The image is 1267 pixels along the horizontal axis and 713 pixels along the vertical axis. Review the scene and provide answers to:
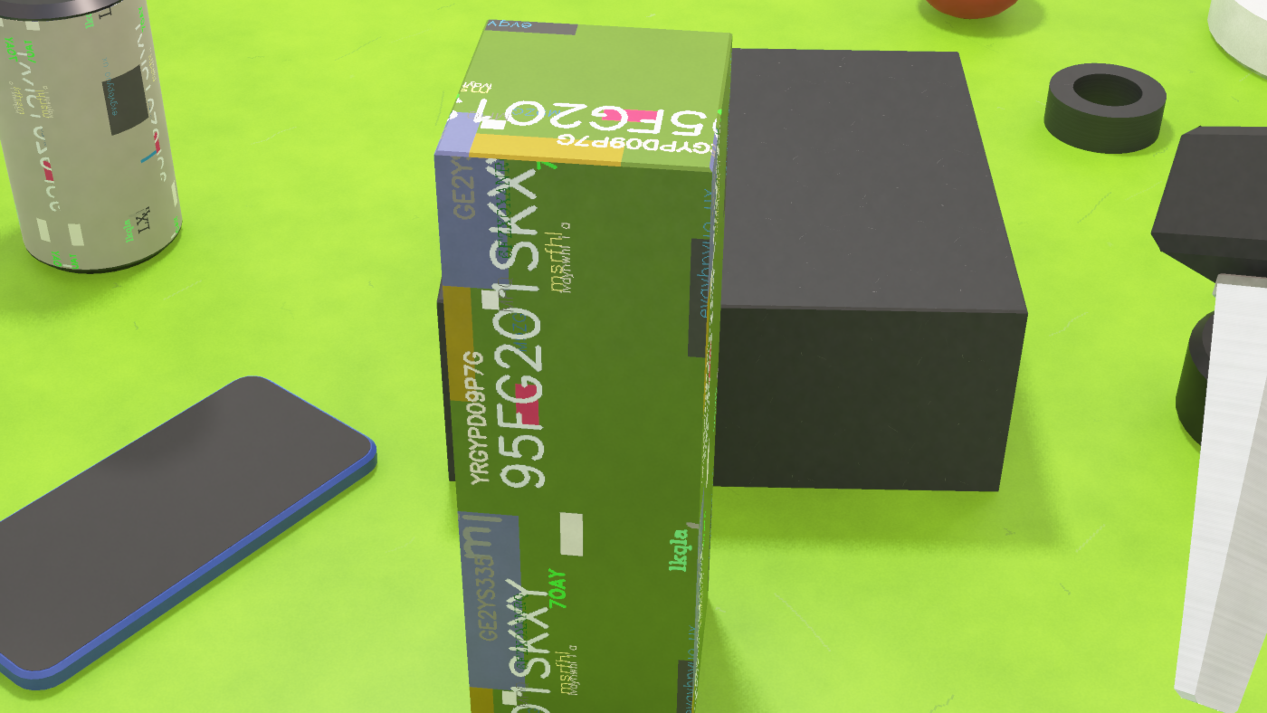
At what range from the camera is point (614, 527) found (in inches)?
19.49

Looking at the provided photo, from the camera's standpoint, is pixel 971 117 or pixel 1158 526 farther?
pixel 971 117

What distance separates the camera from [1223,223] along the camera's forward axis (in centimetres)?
41.9

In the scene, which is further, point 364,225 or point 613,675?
point 364,225

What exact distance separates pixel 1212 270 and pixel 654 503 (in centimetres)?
15.5

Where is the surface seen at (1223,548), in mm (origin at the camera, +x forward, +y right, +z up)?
(406, 132, -43)

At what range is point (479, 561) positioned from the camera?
1.667 feet

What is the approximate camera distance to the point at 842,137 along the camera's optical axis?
0.694 metres

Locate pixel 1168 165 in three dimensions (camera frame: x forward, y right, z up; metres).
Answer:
(0.835, 0.246, 0.088)

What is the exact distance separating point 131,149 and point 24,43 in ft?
0.200

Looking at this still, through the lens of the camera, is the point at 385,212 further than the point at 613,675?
Yes

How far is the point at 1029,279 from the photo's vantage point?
0.759 metres

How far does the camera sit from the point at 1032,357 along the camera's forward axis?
28.13 inches

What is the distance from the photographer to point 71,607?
0.588 metres

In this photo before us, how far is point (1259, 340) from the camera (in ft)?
1.345

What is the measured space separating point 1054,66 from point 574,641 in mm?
506

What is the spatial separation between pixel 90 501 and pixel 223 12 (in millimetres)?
400
